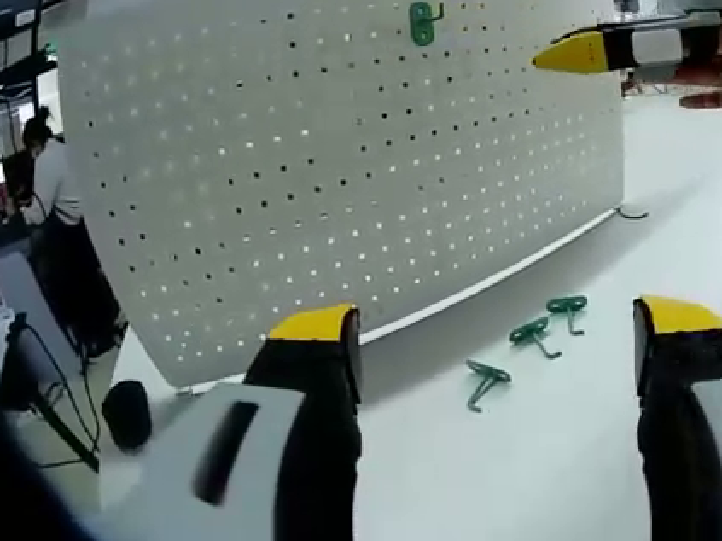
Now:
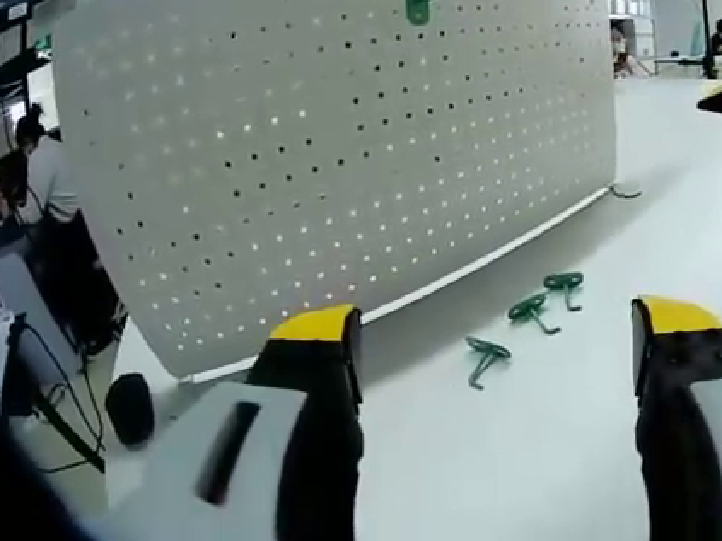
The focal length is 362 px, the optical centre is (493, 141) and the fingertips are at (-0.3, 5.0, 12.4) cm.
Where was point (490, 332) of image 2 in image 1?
[491, 356]
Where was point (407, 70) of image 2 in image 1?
[410, 91]
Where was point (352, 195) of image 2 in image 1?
[354, 215]
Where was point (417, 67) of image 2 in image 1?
[421, 88]
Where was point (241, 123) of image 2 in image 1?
[244, 141]
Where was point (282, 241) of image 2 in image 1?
[284, 259]
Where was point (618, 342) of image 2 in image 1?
[620, 358]
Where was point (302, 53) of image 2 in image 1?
[306, 72]
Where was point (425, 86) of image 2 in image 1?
[430, 107]
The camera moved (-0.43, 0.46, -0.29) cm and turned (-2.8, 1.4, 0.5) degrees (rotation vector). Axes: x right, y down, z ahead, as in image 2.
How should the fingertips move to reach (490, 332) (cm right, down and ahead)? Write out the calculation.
In image 1: (491, 356)
Lens distortion: too large to triangulate
Depth ≈ 31.9 cm
Right of the camera ≈ -0.3 cm
Down from the camera ≈ 18.8 cm
From the fingertips = (right, down, depth) - fingertips = (-0.3, 18.8, 31.9) - (-0.3, 5.0, 12.4) = (0.0, 13.8, 19.5) cm
Between the fingers? no
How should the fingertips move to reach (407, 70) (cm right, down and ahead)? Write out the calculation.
In image 1: (410, 91)
Lens distortion: small
Without the rotation = (410, 91) rotated by (2.8, -1.4, -0.5) degrees = (399, 73)
Parallax in x = 399 - 407 = -8 px, too small to triangulate
Depth ≈ 34.1 cm
Right of the camera ≈ -8.4 cm
Down from the camera ≈ -6.9 cm
From the fingertips = (right, down, depth) - fingertips = (-8.4, -6.9, 34.1) - (-0.3, 5.0, 12.4) = (-8.1, -11.9, 21.7) cm
Between the fingers? no
